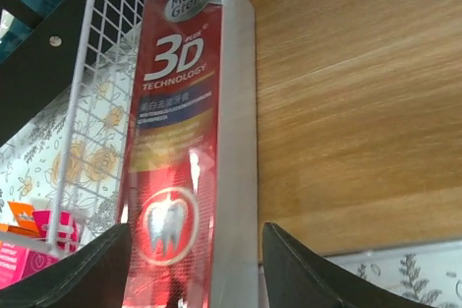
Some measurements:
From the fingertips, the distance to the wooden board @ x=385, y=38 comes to 13 centimeters.
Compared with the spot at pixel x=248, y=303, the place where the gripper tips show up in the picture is higher.
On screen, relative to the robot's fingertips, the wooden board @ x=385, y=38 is higher.
